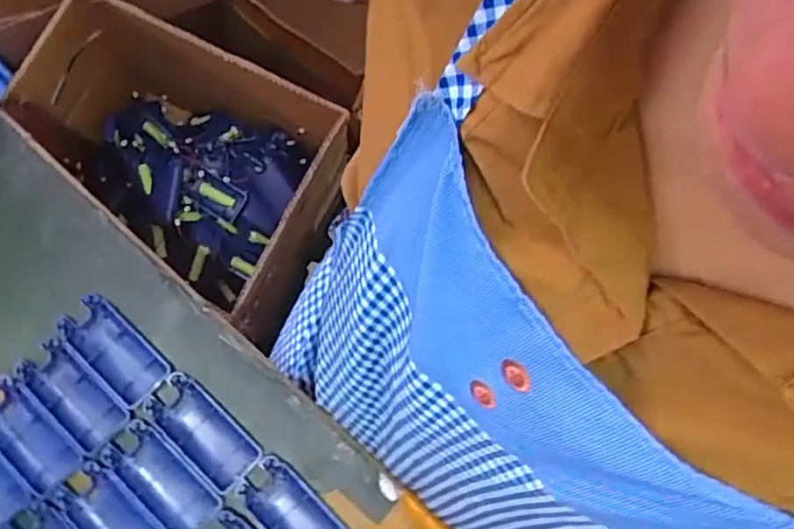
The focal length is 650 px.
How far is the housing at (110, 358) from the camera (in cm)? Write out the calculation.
Edges: (82, 299), (161, 382)
Physical span ≈ 9.2 cm
Span in pixels = √((161 - 82)² + (382 - 299)²) = 115 px
Distance = focal length · physical span / span in pixels = 650 · 9.2 / 115 = 52.0 cm
